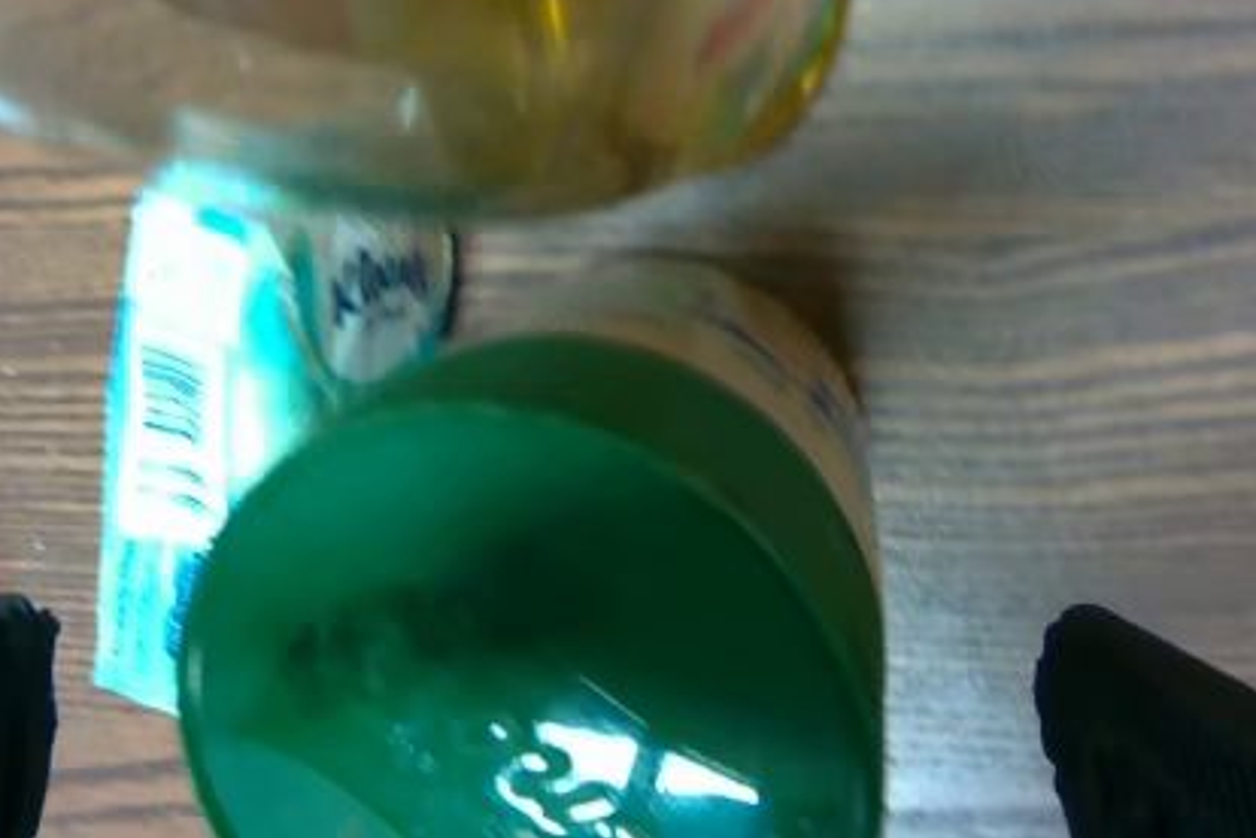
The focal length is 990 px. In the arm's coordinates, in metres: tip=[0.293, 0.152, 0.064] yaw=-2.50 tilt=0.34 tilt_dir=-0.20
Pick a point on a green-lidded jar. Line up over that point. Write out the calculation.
Green-lidded jar: pixel (535, 630)
Going straight down, the gripper lands at: (568, 651)
Gap right in the image: about 0.000 m
Gap up in the image: about 0.008 m
Image right, in the arm's axes = (cos(yaw), sin(yaw)) = (cos(-2.50), sin(-2.50)) = (-0.801, -0.598)
Image up, in the arm's axes = (-sin(yaw), cos(yaw)) = (0.598, -0.801)
Move = gap right * image right + gap up * image up = 0.000 * (-0.801, -0.598) + 0.008 * (0.598, -0.801) = (0.005, -0.006) m
Target = tip + move = (0.293, 0.152) + (0.005, -0.006) = (0.298, 0.146) m
Length of the move = sqrt(0.005^2 + (-0.006)^2) = 0.008 m
Lined up before moving (within 0.02 m)? 0.008 < 0.02, so yes
